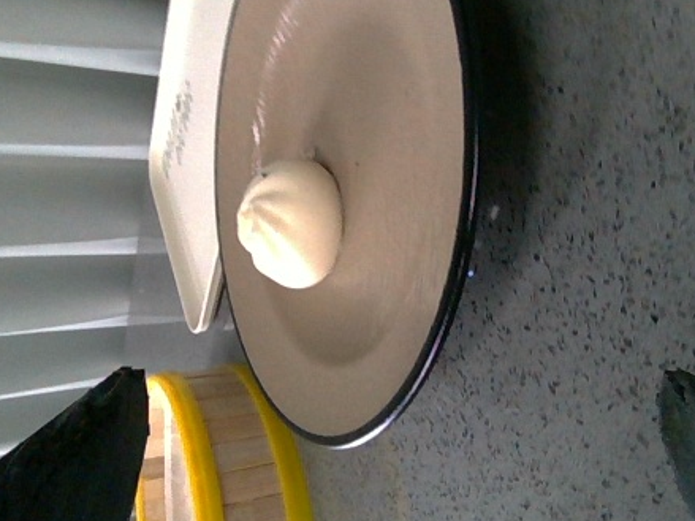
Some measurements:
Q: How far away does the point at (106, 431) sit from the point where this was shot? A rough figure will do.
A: 3in
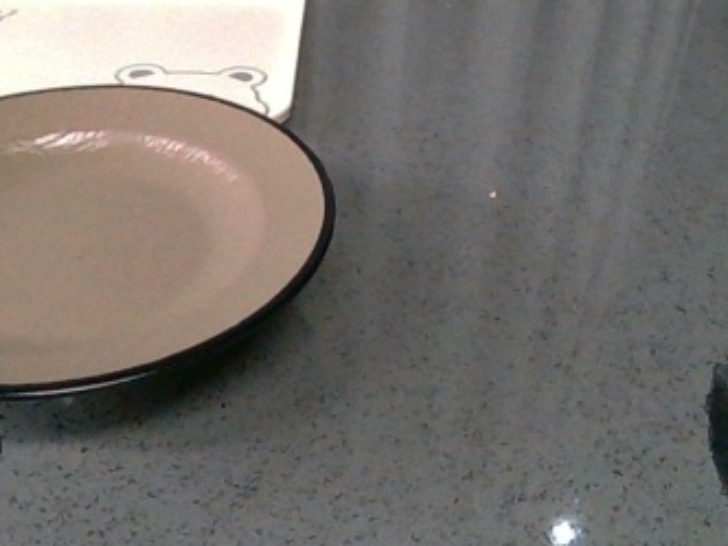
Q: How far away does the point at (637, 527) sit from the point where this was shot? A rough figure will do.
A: 12in
